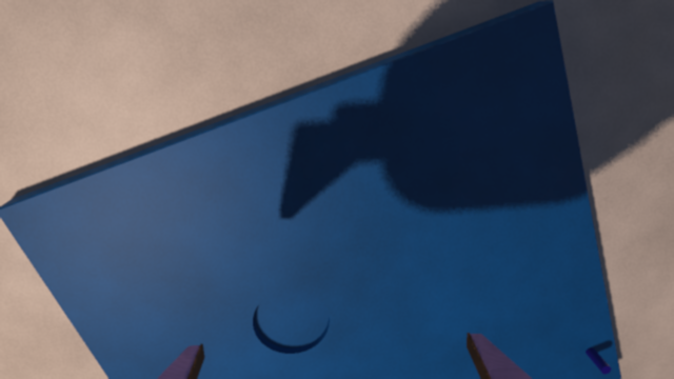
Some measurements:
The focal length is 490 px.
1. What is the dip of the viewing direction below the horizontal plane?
70 deg.
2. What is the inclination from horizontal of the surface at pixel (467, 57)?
0 deg.
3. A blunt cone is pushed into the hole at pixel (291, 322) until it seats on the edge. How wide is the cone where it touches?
3 cm.
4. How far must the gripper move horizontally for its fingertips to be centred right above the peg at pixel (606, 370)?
13 cm.
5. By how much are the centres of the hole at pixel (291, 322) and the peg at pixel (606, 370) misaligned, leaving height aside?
13 cm.
